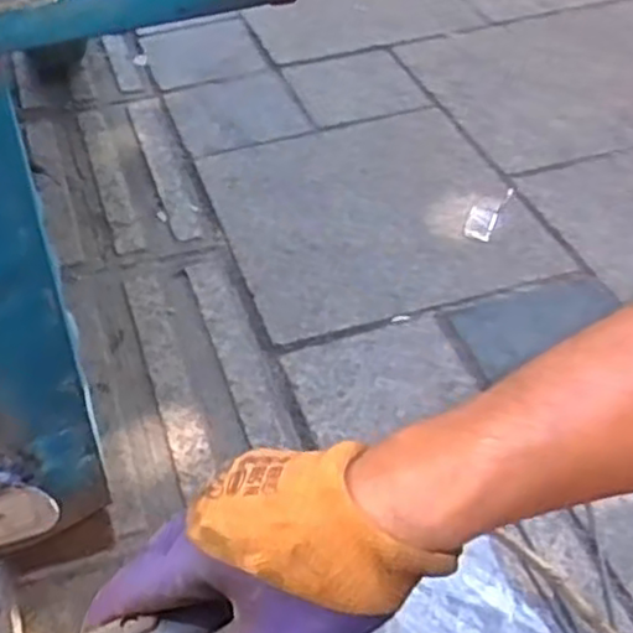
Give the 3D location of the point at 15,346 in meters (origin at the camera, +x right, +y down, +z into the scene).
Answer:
(-0.149, 0.015, 0.402)

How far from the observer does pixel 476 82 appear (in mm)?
1405

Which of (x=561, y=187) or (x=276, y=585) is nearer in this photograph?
(x=276, y=585)

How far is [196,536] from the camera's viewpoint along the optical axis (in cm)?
34.8

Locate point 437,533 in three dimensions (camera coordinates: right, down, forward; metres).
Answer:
(0.048, 0.088, 0.359)

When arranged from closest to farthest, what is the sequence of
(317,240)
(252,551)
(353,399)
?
1. (252,551)
2. (353,399)
3. (317,240)

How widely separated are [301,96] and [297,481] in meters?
1.088

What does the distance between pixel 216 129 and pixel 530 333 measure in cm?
59.1

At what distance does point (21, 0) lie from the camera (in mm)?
287

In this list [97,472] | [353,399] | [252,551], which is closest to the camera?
[252,551]

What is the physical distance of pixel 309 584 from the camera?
1.125ft

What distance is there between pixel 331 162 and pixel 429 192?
0.156 m

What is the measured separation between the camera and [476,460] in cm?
35.9

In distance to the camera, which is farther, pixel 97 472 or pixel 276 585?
pixel 97 472

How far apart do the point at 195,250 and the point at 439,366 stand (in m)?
0.361

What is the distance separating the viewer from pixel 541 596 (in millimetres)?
775

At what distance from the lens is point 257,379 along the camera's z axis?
94.9 cm

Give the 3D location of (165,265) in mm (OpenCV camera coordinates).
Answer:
(-201, -68, 1090)

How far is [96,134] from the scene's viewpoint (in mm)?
1267

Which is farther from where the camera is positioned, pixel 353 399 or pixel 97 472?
pixel 353 399

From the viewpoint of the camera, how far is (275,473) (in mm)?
379

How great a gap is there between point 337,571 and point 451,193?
915mm

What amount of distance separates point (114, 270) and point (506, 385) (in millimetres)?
786
